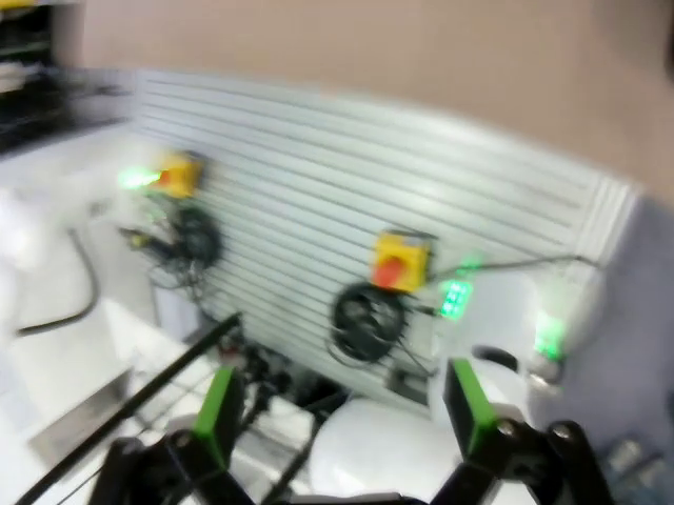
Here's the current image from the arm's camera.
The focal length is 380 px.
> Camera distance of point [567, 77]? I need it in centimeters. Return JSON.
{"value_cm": 29.5}
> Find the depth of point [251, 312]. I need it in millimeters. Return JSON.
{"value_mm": 862}
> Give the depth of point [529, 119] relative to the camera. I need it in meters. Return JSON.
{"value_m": 0.332}
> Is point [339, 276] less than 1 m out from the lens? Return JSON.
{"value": true}
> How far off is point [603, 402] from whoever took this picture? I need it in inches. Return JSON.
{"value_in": 53.2}
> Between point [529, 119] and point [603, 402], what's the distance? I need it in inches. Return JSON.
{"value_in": 64.3}
